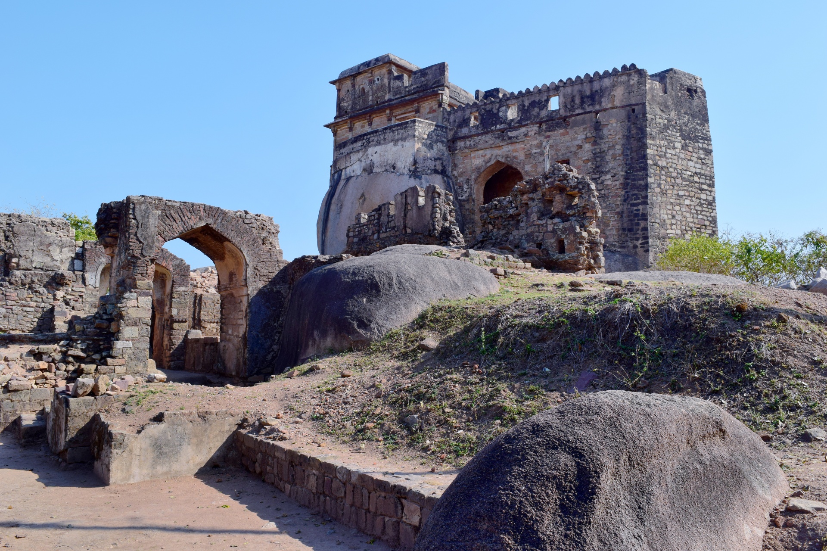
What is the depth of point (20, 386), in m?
8.641
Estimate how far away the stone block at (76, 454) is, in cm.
661.3
